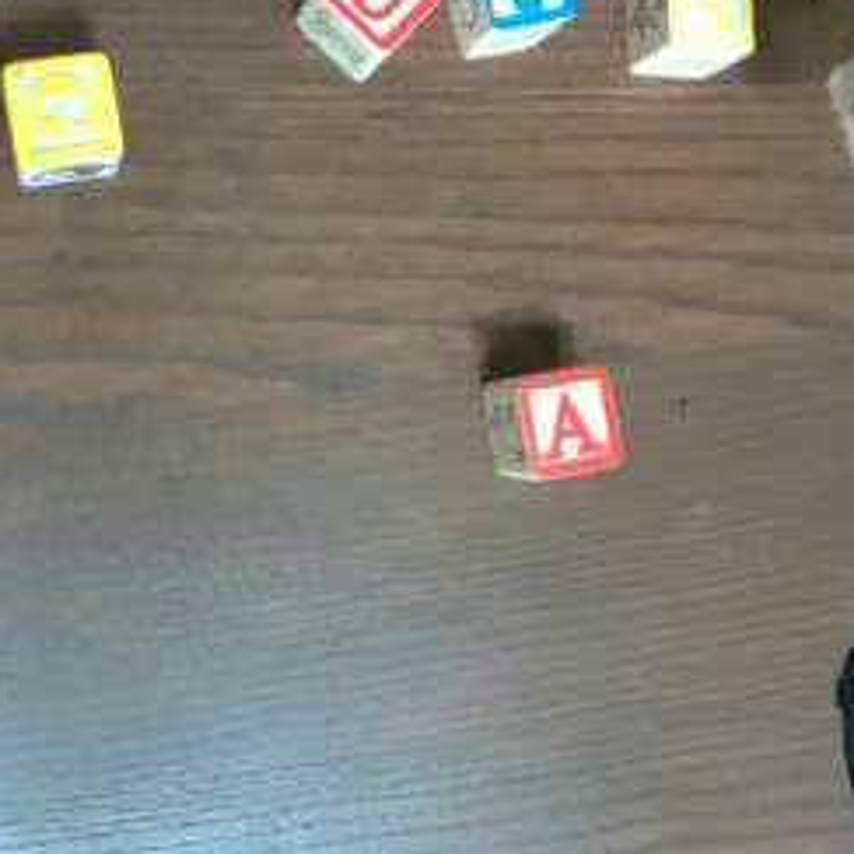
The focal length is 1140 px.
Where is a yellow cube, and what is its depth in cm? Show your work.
Position in the image: (64, 110)
Endpoints: (55, 56), (74, 181)
Span in pixels = sqrt((74 - 55)^2 + (181 - 56)^2) = 126 px
True span: about 3.6 cm
Distance = focal length * true span / span in pixels = 1140 * 3.6 / 126 = 32.6 cm
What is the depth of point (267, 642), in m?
0.344
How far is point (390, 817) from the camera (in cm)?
34.4
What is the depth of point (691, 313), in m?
0.386
